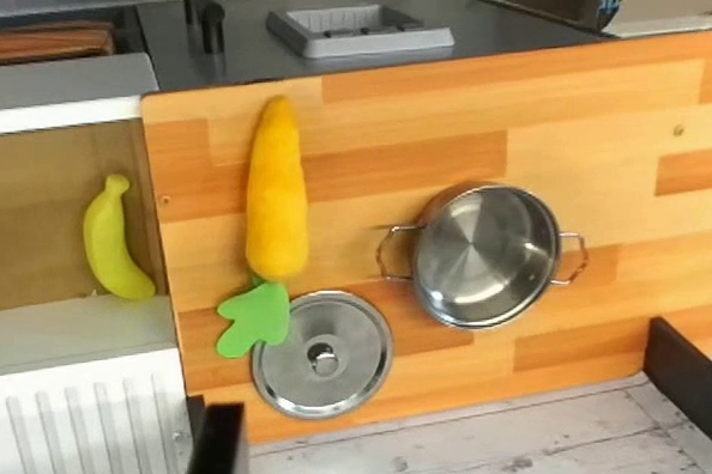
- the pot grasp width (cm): 9.8
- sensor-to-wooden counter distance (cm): 56.7
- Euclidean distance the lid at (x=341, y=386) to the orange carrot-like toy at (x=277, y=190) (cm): 15.2
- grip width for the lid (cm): 9.5
